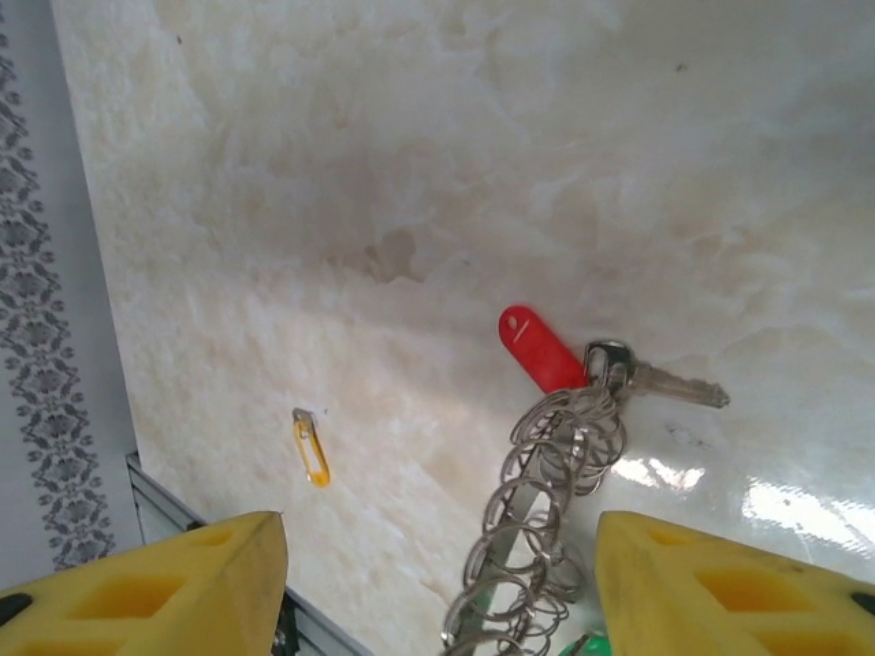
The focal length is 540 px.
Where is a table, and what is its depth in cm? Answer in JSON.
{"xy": [410, 164], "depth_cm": 25.7}
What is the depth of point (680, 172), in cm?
17.5
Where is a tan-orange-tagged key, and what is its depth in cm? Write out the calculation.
Location: (312, 448)
Endpoints: (299, 409), (321, 486)
Size in pixels = sqrt((321 - 299)^2 + (486 - 409)^2) = 80 px
Physical size: about 5.6 cm
Distance = focal length * physical size / size in pixels = 540 * 5.6 / 80 = 37.8 cm
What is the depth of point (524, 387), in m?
0.237
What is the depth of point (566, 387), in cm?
21.6
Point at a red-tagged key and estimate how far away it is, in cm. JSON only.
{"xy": [540, 349], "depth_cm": 22.2}
